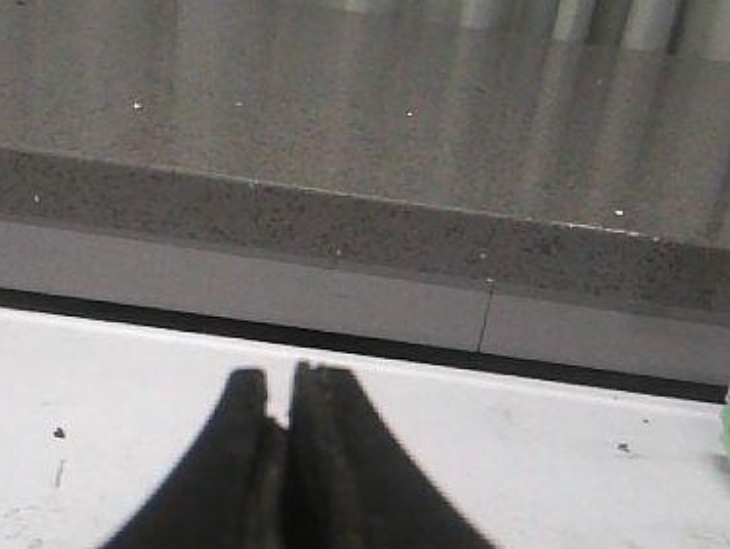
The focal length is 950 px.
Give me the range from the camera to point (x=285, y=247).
519 mm
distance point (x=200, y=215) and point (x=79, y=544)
194 mm
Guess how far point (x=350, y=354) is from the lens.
549 mm
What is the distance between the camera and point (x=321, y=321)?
551 mm
